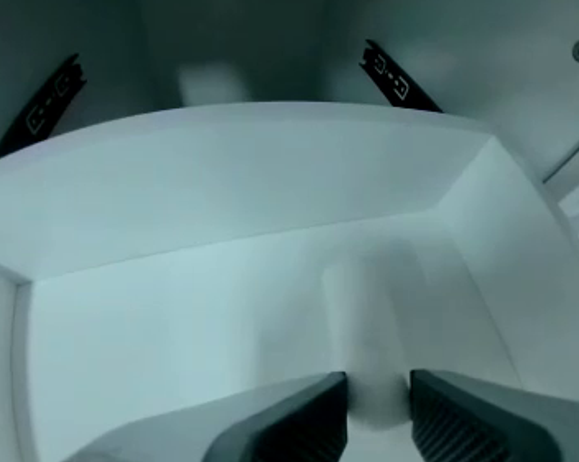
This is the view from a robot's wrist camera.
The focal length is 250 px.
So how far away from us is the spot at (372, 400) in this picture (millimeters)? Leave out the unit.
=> 91
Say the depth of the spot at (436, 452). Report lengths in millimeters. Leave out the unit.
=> 60
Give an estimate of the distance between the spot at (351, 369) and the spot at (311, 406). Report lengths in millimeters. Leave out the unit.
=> 36
